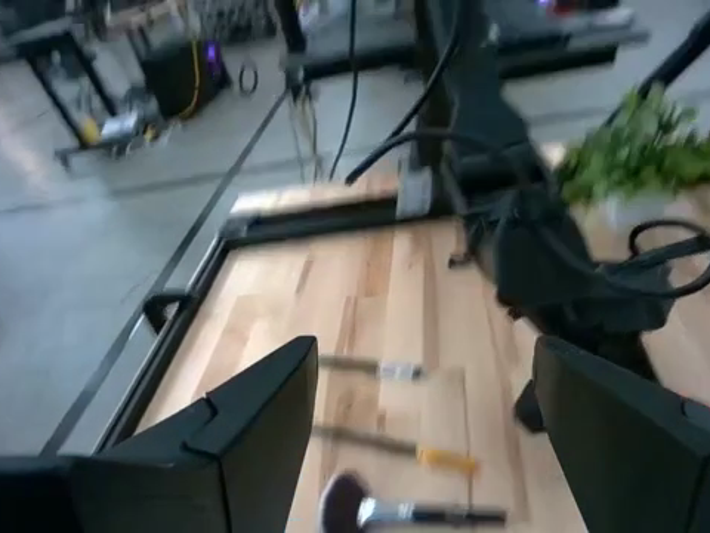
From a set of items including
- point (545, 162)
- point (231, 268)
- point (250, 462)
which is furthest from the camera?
point (231, 268)

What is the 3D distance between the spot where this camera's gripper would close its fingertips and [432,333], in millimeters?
431

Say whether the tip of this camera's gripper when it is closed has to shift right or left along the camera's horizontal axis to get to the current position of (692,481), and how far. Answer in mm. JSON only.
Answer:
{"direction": "right", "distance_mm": 25}

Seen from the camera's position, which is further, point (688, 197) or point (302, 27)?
point (302, 27)

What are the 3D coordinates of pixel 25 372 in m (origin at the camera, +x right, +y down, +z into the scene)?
(-1.438, 0.464, 2.169)

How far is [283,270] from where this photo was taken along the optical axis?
70.1 centimetres

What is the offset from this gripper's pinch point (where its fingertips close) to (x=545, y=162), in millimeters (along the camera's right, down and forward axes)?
(128, -99, 247)

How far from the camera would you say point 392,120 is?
3.29 m

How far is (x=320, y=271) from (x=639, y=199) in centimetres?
41.2

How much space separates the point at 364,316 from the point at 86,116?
15.368 ft

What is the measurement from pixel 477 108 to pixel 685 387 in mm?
303

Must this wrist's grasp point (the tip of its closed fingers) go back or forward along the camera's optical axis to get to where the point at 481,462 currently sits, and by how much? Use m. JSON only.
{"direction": "forward", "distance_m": 0.292}

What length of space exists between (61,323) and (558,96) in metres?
3.13

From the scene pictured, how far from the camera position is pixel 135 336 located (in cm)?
217.6

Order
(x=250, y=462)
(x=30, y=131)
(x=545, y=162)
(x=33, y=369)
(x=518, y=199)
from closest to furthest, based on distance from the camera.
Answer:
(x=250, y=462) → (x=518, y=199) → (x=545, y=162) → (x=33, y=369) → (x=30, y=131)

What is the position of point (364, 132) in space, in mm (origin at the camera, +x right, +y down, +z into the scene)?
(70, -900, 3235)

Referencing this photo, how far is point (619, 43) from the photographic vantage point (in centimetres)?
94.9

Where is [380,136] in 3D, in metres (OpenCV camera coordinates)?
(0.172, -0.839, 3.114)

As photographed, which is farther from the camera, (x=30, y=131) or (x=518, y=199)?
(x=30, y=131)

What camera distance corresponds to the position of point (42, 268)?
2.90 metres

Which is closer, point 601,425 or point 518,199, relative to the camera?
point 601,425

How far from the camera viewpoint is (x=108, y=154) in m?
4.20

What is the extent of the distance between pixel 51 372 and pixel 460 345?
85.99 inches

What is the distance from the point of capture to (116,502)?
0.04m

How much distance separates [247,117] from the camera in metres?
4.14

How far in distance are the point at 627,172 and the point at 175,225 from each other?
9.130 feet

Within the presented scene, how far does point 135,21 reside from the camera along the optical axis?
4383mm
